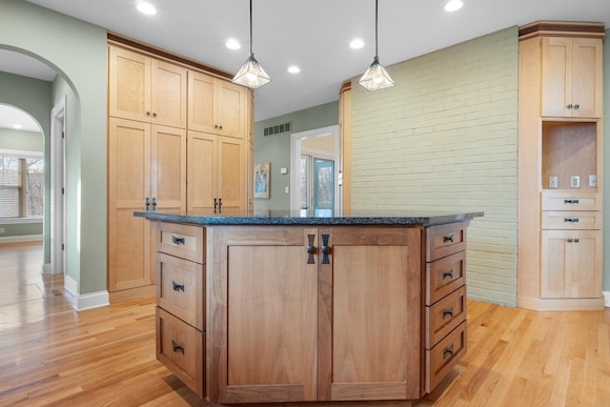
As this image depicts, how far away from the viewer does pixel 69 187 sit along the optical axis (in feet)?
11.4

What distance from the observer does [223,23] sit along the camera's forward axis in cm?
299

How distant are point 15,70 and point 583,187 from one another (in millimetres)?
6601

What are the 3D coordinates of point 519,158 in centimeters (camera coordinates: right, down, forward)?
(201, -42, 290)

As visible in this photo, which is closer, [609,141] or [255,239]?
[255,239]

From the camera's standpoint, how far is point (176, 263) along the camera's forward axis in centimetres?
161

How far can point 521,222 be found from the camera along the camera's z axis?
2915 mm

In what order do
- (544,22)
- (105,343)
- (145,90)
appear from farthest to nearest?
1. (145,90)
2. (544,22)
3. (105,343)

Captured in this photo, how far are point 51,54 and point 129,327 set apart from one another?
2.43 m

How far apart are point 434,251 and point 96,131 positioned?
10.3ft

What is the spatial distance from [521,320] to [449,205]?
4.02 feet

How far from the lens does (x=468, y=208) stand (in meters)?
3.17

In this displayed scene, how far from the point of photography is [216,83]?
13.0 ft

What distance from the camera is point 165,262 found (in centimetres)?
170

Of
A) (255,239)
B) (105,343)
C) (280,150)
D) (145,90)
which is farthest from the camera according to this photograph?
(280,150)

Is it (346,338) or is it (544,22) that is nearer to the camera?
(346,338)

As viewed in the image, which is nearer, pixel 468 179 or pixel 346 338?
pixel 346 338

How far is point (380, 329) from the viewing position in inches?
56.0

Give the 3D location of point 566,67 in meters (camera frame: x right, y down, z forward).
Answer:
(2.39, -1.24, 2.81)

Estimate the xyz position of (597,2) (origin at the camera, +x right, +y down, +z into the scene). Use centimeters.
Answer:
(241, -165, 251)

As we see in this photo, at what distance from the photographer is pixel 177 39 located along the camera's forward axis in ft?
10.7

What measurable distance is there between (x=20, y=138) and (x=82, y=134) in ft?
21.6

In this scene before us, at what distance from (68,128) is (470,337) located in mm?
4369
